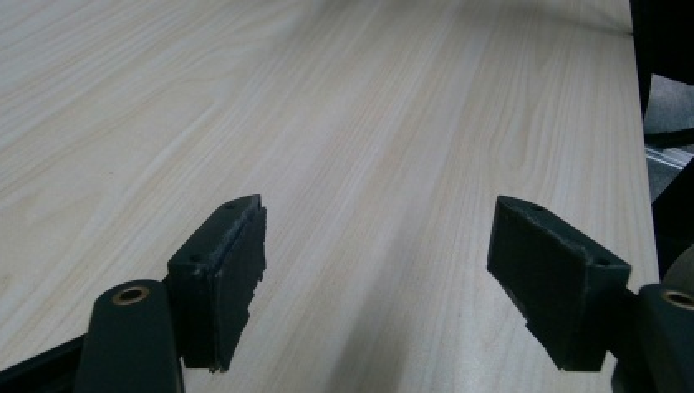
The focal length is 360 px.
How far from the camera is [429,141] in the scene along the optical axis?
0.634ft

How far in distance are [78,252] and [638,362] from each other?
0.172m

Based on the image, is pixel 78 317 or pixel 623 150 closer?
pixel 78 317

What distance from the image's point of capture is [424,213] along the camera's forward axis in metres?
0.166

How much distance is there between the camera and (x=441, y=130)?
0.199m

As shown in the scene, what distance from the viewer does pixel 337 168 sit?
17.6cm

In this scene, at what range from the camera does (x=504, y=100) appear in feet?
0.723

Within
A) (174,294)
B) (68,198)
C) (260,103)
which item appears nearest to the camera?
(174,294)

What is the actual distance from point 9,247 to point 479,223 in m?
0.193

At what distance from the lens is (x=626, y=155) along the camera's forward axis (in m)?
0.204

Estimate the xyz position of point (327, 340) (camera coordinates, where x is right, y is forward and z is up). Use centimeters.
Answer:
(-0.7, 13.0, -5.2)

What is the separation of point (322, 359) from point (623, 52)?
30.8 centimetres

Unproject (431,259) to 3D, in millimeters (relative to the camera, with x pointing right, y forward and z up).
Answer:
(36, 153, -27)

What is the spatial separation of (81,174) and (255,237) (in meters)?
0.116

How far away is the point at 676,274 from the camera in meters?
0.264

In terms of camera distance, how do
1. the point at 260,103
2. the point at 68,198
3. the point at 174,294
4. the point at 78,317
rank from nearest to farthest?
the point at 174,294 → the point at 78,317 → the point at 68,198 → the point at 260,103

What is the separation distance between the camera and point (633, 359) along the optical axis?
0.206 ft

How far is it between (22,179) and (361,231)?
0.487 feet

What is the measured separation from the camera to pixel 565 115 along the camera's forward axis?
0.218 meters

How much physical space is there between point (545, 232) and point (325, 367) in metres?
0.086

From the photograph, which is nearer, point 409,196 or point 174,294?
point 174,294

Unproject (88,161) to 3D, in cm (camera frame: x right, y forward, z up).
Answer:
(-11.8, 16.2, 1.6)

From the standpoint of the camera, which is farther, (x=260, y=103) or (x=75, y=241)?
(x=260, y=103)
